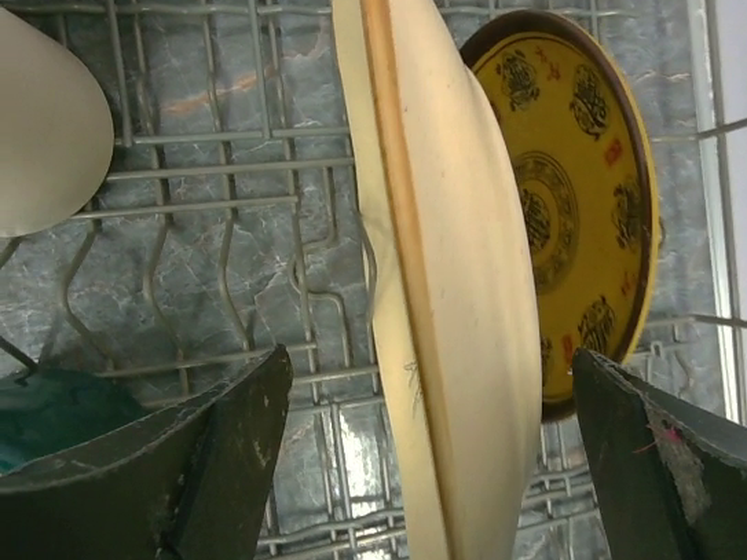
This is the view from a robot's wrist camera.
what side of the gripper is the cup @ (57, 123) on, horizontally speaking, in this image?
Left.
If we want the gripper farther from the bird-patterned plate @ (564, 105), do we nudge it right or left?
Left.
